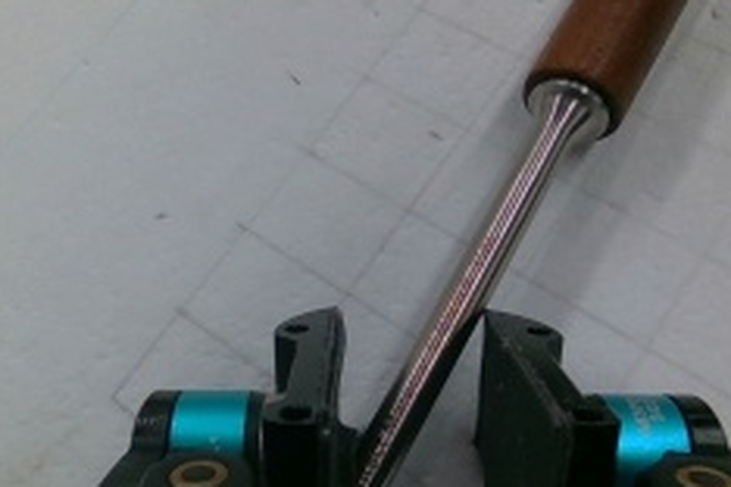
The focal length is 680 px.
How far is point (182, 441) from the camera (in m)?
0.079
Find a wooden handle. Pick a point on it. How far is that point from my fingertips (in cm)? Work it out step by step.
Where the fingertips would meet: pixel (404, 382), depth ≈ 11.4 cm
Wooden handle: pixel (610, 32), depth ≈ 11.0 cm
Ahead = object depth - fingertip depth = 11.0 - 11.4 = -0.4 cm
Right of the fingertips ≈ 3.3 cm
Down from the fingertips ≈ -5.7 cm
Distance = sqrt(ahead^2 + right^2 + down^2) = sqrt((-0.4)^2 + 3.3^2 + (-5.7)^2) = 6.6 cm
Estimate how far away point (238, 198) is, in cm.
13.1
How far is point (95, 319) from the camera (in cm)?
12.7
